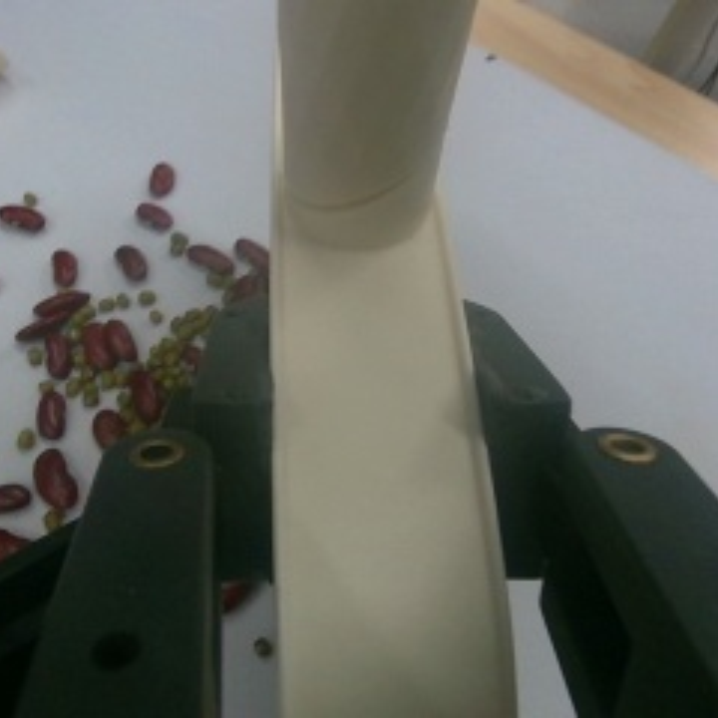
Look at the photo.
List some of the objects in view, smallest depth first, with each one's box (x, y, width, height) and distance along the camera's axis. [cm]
red kidney bean: [33, 449, 45, 60]; 16.6 cm
red kidney bean: [93, 410, 36, 39]; 17.7 cm
red kidney bean: [36, 389, 30, 51]; 17.7 cm
red kidney bean: [114, 245, 36, 36]; 20.8 cm
red kidney bean: [135, 203, 39, 27]; 21.9 cm

